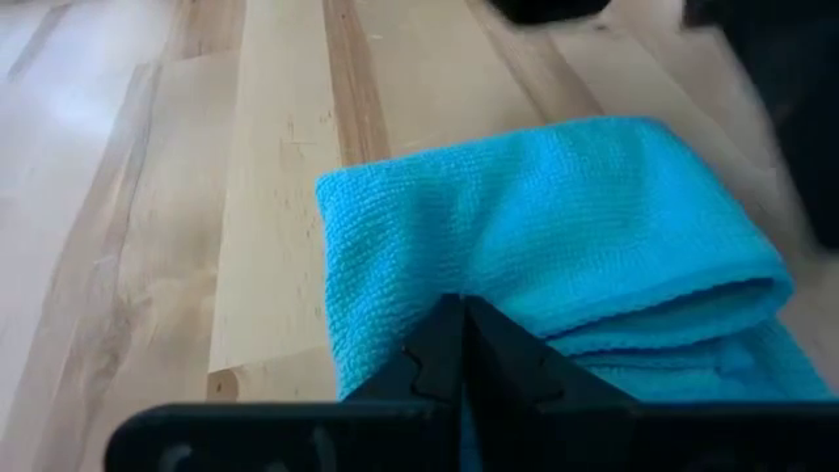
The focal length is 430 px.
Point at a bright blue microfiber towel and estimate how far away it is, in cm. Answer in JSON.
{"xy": [572, 220], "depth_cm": 10.6}
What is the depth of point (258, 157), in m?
0.15
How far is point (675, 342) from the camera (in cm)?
9.1
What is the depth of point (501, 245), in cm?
10.6
